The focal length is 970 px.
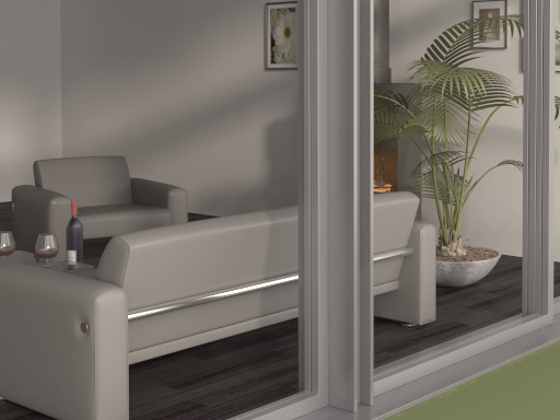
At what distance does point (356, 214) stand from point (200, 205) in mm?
5652

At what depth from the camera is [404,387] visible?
13.2ft

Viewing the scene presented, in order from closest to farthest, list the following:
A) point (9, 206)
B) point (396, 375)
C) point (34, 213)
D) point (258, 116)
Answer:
point (396, 375)
point (34, 213)
point (258, 116)
point (9, 206)

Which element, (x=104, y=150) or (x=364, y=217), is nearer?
(x=364, y=217)

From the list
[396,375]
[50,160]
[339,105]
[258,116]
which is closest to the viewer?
[339,105]

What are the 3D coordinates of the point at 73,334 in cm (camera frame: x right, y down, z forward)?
(-73, 43, 356)

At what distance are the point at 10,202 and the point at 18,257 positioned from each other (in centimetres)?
518

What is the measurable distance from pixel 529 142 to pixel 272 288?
5.23 ft

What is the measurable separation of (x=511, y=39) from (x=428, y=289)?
2.56m

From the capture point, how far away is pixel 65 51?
412 inches

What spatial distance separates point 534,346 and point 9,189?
23.0ft

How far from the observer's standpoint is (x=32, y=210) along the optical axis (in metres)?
6.43

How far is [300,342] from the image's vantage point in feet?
12.8

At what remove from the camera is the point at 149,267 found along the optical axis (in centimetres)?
367

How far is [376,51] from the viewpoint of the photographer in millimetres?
6823

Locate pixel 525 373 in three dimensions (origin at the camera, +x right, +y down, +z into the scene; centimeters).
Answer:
(107, 71, 422)

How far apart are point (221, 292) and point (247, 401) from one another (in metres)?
0.44

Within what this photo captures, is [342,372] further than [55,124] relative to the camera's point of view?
No

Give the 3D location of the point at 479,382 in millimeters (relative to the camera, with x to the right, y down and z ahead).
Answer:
(842, 723, 4123)

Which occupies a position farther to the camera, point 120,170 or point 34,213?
point 120,170

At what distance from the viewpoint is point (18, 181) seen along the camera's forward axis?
1034 cm

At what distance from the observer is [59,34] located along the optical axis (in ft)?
34.4

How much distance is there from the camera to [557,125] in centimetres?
655
